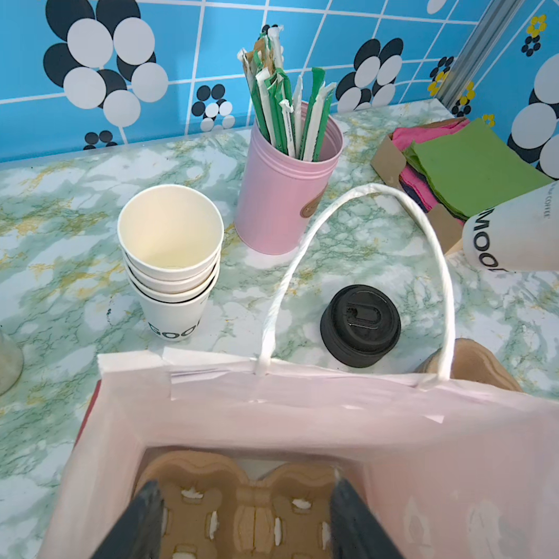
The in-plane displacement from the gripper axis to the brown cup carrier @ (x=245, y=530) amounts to 3 millimeters right and 218 millimeters down.
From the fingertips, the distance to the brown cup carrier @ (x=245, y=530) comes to 251 millimeters.
